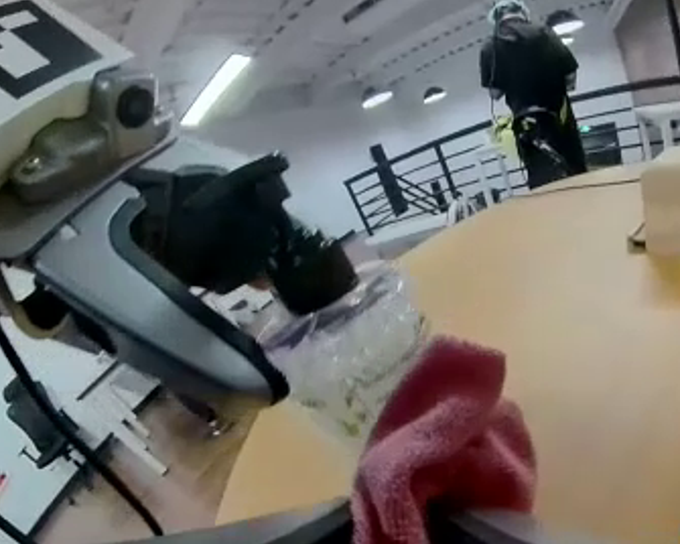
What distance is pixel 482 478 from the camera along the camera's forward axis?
0.076m

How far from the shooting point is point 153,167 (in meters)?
0.130

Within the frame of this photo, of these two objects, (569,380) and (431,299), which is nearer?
(569,380)

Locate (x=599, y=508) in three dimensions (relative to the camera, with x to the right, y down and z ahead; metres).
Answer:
(0.115, 0.102, 0.080)

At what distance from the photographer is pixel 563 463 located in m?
0.110

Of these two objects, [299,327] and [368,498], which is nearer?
[368,498]

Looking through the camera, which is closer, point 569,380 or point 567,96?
point 569,380

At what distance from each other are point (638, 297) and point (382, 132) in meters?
5.554

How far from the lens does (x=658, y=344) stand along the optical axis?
13.1 cm

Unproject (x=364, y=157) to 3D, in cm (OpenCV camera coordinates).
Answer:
(36.2, -192.8, 524.7)

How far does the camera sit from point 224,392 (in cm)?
9.0

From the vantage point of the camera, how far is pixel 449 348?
97 mm

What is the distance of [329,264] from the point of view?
128 mm

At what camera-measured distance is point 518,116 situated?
58.41 inches

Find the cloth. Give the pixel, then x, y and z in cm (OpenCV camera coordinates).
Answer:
(441, 433), at (3.0, 4.8, 8.0)

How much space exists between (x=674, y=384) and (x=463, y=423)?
15.2cm

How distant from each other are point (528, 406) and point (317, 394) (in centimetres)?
13.6

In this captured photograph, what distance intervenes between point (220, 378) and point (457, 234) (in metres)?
0.505
